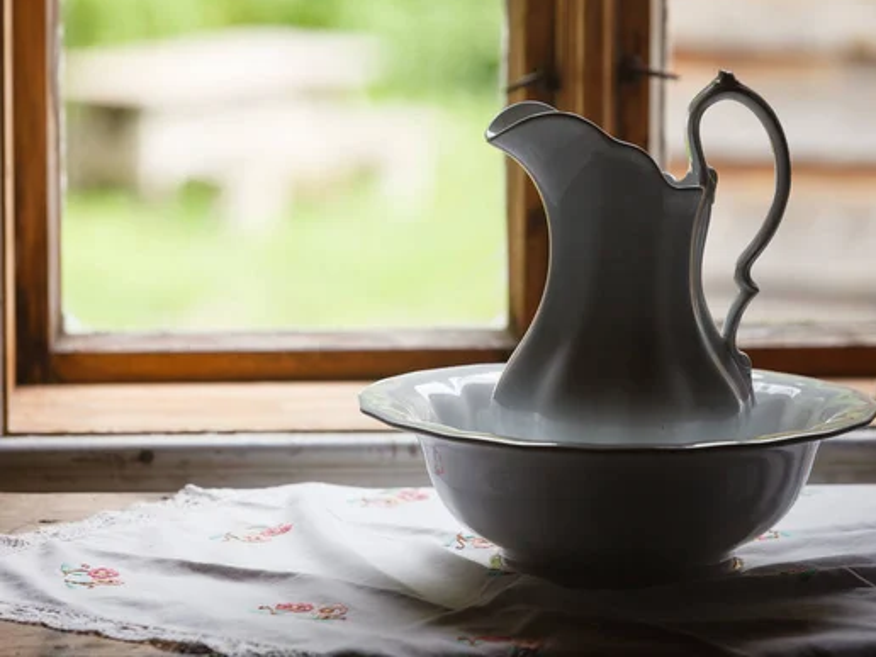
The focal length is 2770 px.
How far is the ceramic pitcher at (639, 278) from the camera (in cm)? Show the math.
Endpoints: (722, 70), (720, 438)
Physical size ≈ 30.9 cm
Size in pixels = sqrt((722 - 720)^2 + (438 - 70)^2) = 368 px
Distance = focal length * physical size / size in pixels = 2770 * 30.9 / 368 = 232.6 cm
